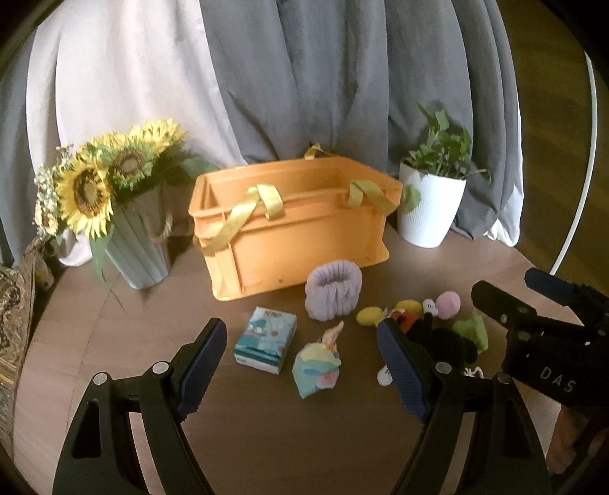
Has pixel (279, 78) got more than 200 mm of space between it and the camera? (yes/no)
Yes
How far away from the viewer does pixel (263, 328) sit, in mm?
254 mm
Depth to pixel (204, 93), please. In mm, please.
332 mm
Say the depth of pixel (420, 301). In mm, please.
314 mm
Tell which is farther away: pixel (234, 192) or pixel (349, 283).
Pixel (234, 192)
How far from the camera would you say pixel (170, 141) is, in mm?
291 mm
